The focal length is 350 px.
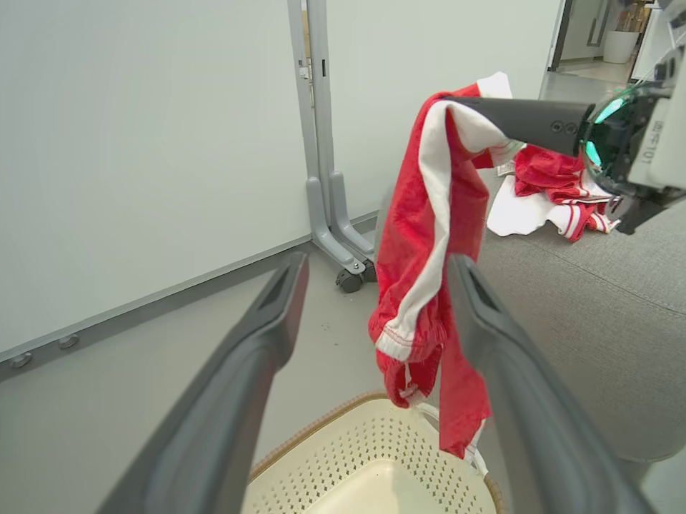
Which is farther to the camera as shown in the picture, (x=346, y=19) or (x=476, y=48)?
(x=476, y=48)

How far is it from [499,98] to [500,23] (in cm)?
107.9

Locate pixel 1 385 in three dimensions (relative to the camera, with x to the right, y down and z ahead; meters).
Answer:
(-0.670, 0.253, 0.699)

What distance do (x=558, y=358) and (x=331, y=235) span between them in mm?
617

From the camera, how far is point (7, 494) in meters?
0.539

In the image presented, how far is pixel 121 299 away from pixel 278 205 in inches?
15.20

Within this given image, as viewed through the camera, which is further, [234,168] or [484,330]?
[234,168]

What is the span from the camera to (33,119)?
1.771 feet

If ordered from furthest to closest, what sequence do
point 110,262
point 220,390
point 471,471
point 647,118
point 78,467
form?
point 110,262
point 78,467
point 471,471
point 647,118
point 220,390

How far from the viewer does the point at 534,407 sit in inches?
2.49

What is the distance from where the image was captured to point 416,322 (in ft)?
0.611

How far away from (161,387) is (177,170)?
416 millimetres

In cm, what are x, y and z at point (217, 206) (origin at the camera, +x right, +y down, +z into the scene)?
(-27.1, -11.0, 77.6)

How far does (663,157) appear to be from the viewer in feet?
0.380

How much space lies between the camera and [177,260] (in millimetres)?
780

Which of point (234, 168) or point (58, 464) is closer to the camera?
point (58, 464)

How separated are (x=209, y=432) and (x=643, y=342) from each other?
0.465 meters

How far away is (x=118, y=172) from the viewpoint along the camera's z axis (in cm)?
64.0

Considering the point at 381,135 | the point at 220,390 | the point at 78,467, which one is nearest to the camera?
the point at 220,390

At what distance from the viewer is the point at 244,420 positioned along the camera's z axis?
0.066 metres

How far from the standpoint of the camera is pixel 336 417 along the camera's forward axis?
461 mm

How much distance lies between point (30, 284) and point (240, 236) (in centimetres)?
38.9

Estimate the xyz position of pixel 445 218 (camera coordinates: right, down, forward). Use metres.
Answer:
(0.052, -0.019, 0.172)
